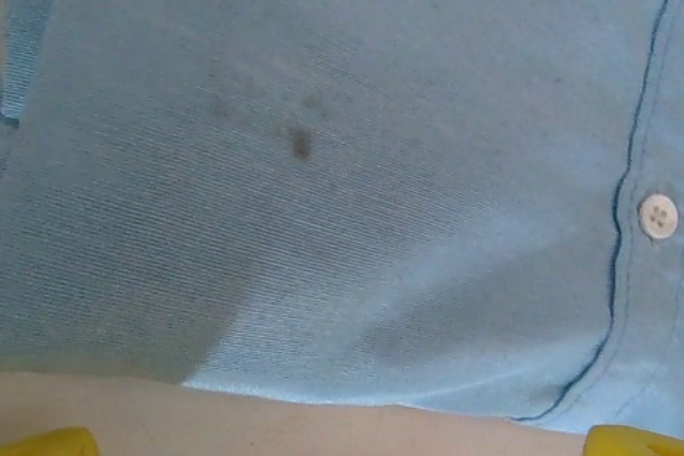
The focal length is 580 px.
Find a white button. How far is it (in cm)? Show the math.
Location: (656, 213)
Edge pixels: (658, 194), (658, 239)
Size in pixels = 239 - 194 = 45 px
Physical size ≈ 1.3 cm
Depth = focal length × physical size / size in pixels = 580 × 1.3 / 45 = 16.8 cm
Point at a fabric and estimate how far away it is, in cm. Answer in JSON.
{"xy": [324, 147], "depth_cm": 11.1}
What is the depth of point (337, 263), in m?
0.111
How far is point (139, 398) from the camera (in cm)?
10.9
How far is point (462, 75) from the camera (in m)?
0.129
